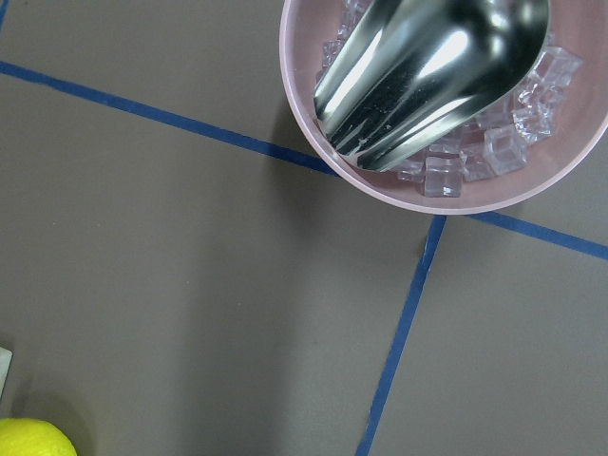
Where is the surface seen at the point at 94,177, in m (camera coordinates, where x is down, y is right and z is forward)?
(-0.042, -0.178, 0.372)

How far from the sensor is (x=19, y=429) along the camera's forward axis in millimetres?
348

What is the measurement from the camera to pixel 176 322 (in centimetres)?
37.1

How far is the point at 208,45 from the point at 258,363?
26.7 cm

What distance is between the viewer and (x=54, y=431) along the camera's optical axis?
36.5 centimetres

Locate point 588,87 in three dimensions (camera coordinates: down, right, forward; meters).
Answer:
(-0.088, 0.181, 0.279)

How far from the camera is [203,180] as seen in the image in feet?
1.20

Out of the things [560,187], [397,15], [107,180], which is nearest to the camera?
[397,15]

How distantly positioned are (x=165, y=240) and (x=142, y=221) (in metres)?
0.03

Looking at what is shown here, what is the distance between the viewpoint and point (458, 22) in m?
0.27

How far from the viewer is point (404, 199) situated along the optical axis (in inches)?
10.96

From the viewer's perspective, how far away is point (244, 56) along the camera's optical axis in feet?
1.18

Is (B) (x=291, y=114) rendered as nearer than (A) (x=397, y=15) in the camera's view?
No

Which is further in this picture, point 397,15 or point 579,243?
point 579,243

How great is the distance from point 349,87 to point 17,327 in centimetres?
34.3

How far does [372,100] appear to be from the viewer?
0.29 metres

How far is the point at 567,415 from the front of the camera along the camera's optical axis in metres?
0.35

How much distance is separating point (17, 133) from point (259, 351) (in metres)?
0.28

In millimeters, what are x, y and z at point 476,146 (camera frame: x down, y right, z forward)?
(-55, 117, 301)

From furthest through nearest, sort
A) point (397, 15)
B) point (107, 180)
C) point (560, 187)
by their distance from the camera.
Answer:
point (107, 180) > point (560, 187) > point (397, 15)

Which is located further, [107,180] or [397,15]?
[107,180]

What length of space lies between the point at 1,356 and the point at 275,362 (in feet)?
0.78

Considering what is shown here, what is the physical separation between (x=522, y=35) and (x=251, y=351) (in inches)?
11.74
